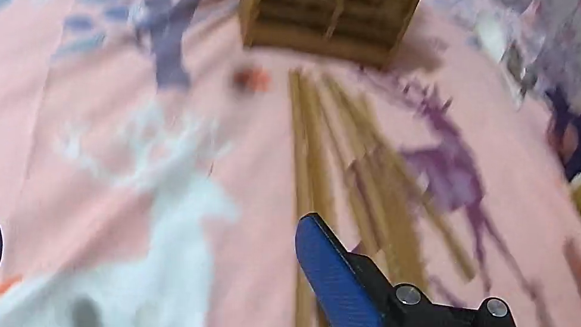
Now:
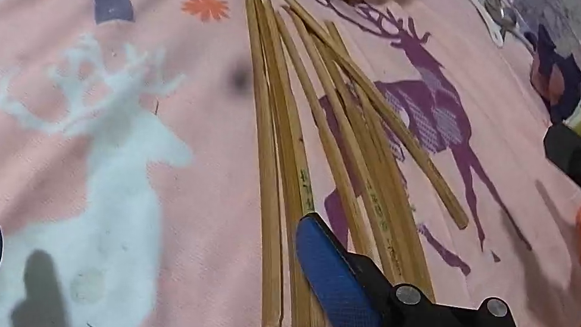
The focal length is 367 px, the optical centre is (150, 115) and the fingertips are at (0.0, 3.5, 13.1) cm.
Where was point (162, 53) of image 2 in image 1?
[215, 120]
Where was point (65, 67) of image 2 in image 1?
[131, 128]
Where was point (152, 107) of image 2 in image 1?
[207, 169]
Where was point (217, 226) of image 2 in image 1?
[257, 271]
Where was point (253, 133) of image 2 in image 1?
[291, 192]
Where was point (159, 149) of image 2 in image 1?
[211, 205]
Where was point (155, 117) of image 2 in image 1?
[209, 178]
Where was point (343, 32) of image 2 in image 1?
[373, 103]
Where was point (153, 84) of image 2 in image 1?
[208, 148]
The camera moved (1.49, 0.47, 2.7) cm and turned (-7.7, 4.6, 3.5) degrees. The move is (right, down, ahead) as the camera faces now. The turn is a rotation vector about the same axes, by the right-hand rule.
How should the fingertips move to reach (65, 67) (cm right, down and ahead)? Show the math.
Match in image 1: (131, 128)
Lens distortion: too large to triangulate
Depth ~ 18.3 cm
Right of the camera ~ -4.4 cm
Down from the camera ~ -2.5 cm
From the fingertips = (right, down, depth) - fingertips = (-4.4, -2.5, 18.3) - (0.0, 3.5, 13.1) = (-4.4, -6.0, 5.2) cm
Would the fingertips close on that exact spot? no
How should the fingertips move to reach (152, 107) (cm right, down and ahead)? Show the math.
Match in image 1: (207, 169)
Lens distortion: small
With the camera's turn undone = (207, 169) rotated by (7.7, -4.6, -3.5) degrees = (178, 116)
Parallax in x = 178 - 152 = 26 px
Pixels from centre = 178 - 150 = 28 px
Depth = (focal length * move right - pixels from centre * move ahead) / parallax = (367 * 1.49 - 28 * 2.7) / 26 = (546.83 - 75.6) / 26 = 471.23 / 26 = 18.1 cm
Right of the camera = (x - centre x) * depth / focal length = (152 - 150) * 18.1 / 367 = 0.1 cm
Down from the camera = (y - centre y) * depth / focal length = (107 - 115) * 18.1 / 367 = -0.4 cm
From the fingertips = (right, down, depth) - fingertips = (0.1, -0.4, 18.1) - (0.0, 3.5, 13.1) = (0.1, -3.9, 5.0) cm
Would the fingertips close on that exact spot? no
